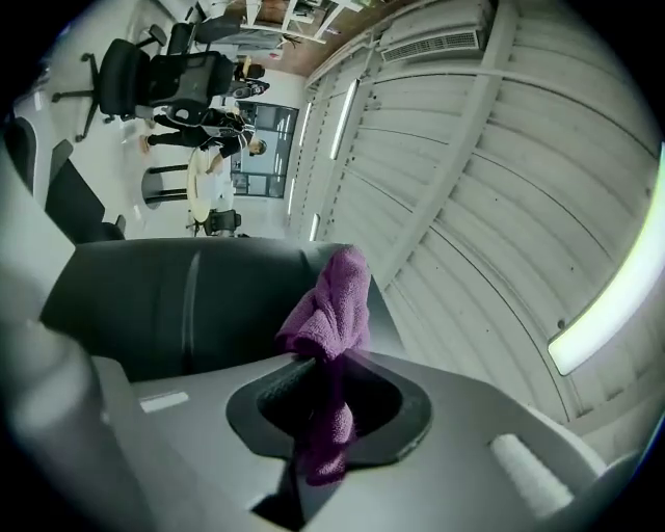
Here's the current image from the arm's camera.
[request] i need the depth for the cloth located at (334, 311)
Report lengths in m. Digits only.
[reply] 0.11
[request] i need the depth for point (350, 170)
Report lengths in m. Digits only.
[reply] 2.33
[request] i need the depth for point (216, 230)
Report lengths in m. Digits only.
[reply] 3.22
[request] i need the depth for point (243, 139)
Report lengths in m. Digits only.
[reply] 1.28
